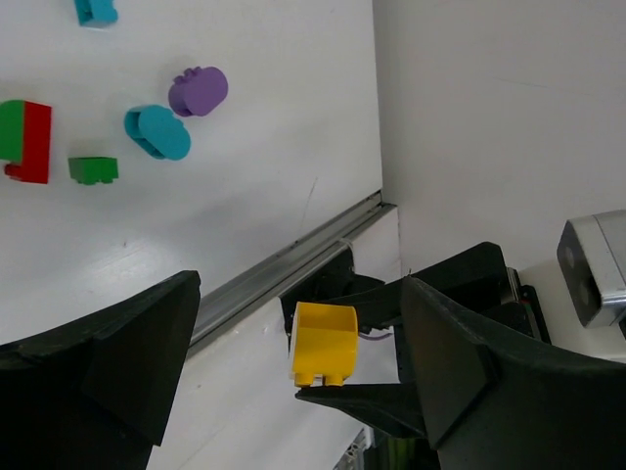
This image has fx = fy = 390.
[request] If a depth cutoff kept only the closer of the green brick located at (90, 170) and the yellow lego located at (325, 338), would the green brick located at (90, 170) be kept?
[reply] no
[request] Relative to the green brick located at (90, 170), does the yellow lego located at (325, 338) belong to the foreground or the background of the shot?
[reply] the foreground
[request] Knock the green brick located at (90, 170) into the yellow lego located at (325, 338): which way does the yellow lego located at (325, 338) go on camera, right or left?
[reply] right
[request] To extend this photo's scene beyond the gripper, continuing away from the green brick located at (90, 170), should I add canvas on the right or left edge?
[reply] right
